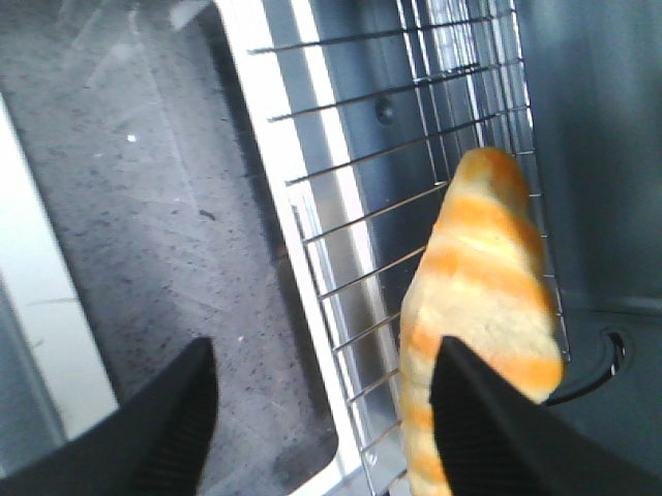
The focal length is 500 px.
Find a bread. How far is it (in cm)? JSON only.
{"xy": [479, 291], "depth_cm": 21.7}
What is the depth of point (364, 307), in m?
0.293
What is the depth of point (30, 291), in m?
0.175
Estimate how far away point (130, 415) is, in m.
0.082
